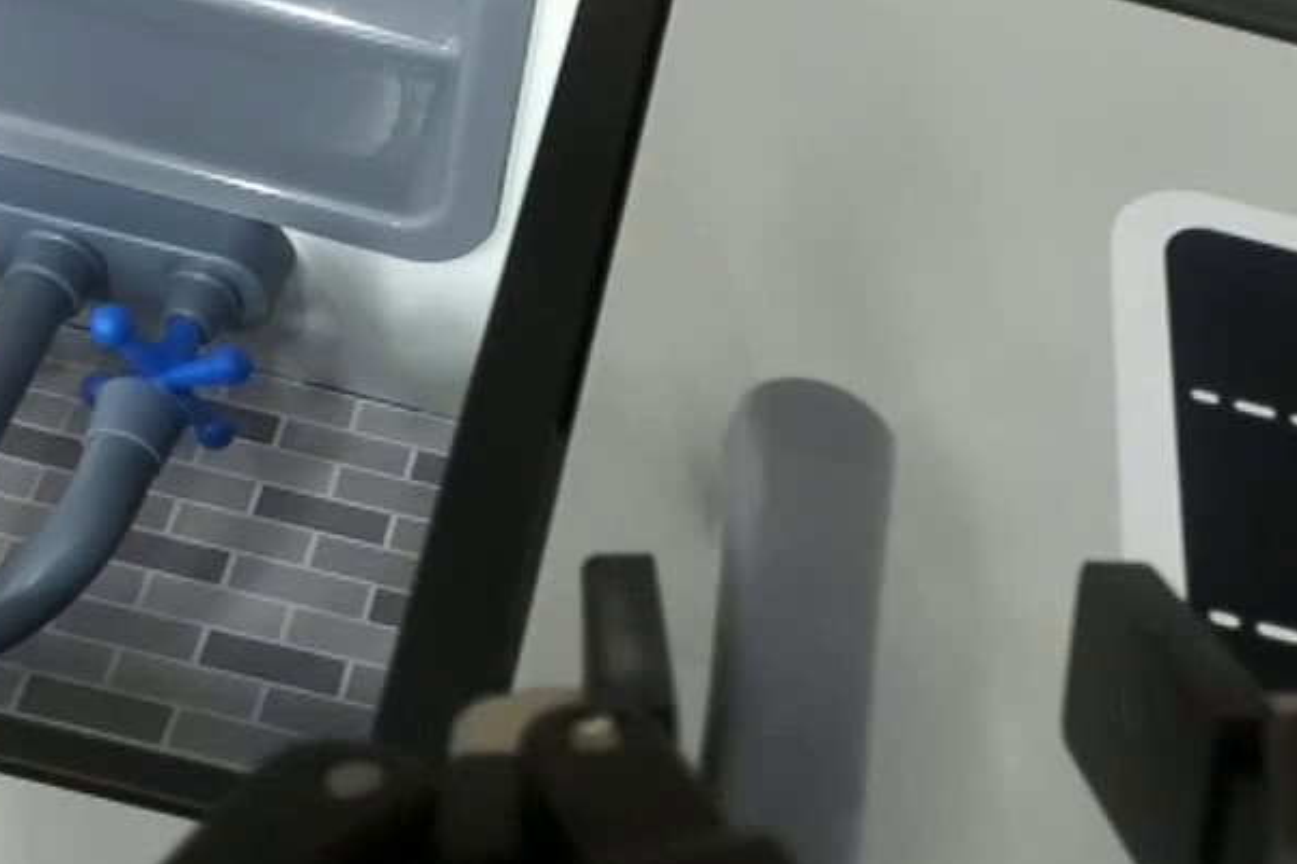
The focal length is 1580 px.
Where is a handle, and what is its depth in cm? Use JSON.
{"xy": [804, 550], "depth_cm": 16.5}
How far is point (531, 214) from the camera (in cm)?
22.7
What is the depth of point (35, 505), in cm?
47.3
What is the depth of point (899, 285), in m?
0.229
